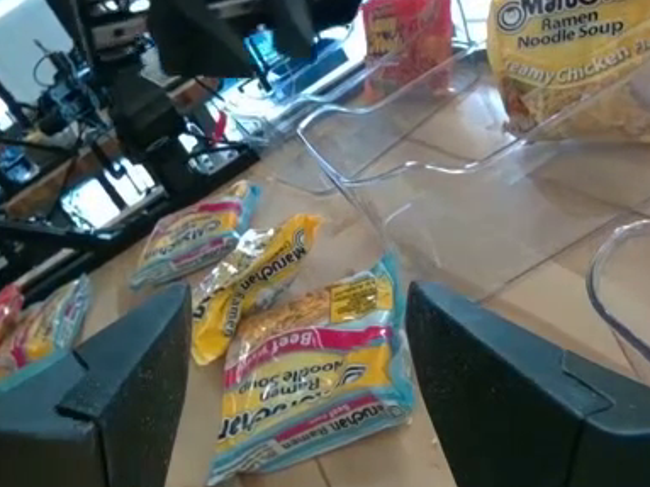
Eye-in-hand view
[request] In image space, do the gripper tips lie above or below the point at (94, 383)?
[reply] above
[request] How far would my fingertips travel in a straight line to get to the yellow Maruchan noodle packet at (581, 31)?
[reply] approx. 34.8 centimetres
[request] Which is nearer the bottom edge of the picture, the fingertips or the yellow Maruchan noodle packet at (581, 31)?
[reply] the fingertips
